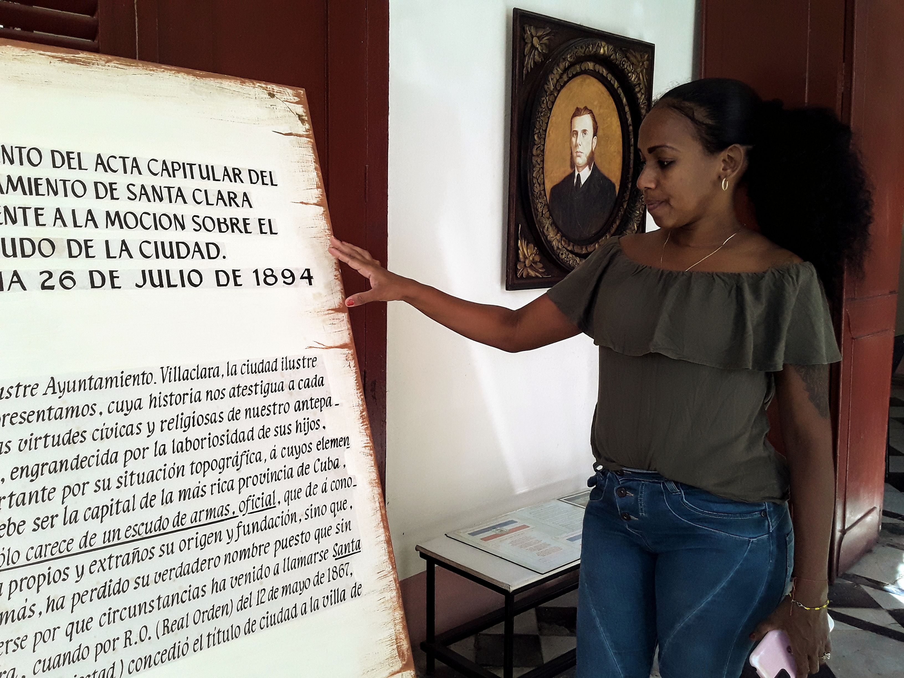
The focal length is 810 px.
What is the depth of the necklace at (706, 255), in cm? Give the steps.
Edge pixels: (668, 234), (737, 234)
Real span ≈ 11.6 cm
Span in pixels = 737 − 668 = 69 px
Depth = focal length × real span / span in pixels = 810 × 11.6 / 69 = 136.2 cm
